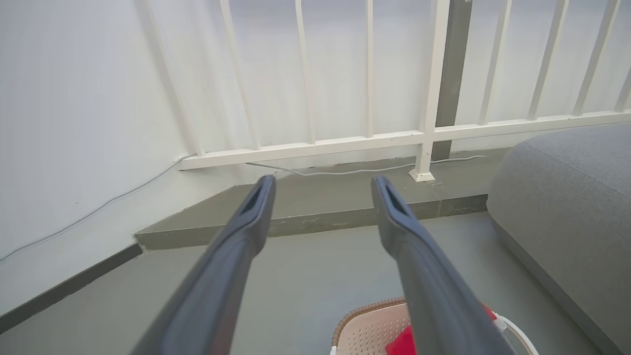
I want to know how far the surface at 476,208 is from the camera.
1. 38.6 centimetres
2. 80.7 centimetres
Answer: 2
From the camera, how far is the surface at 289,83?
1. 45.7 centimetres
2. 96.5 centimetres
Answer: 2
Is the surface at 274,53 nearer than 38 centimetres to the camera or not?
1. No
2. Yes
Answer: 1
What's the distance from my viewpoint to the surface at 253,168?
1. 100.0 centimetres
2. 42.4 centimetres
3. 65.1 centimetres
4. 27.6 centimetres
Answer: 1
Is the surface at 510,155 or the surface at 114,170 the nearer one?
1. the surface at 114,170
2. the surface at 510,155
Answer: 2
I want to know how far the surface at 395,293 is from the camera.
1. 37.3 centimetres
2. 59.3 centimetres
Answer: 2
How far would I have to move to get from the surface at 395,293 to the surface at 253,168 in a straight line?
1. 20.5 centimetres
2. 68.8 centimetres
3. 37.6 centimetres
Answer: 2
